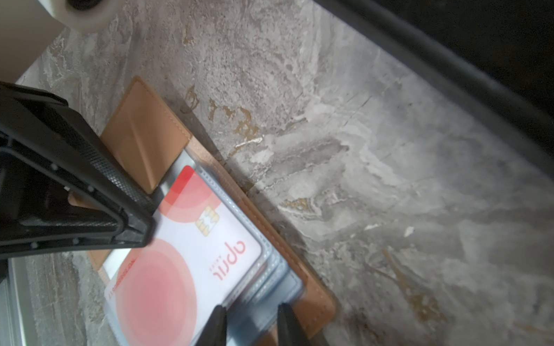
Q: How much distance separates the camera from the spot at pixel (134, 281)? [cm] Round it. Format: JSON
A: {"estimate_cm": 11}
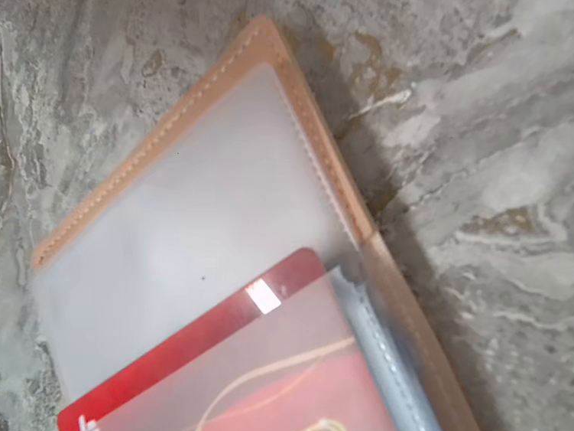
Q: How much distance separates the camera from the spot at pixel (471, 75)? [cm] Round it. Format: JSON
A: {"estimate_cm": 11}
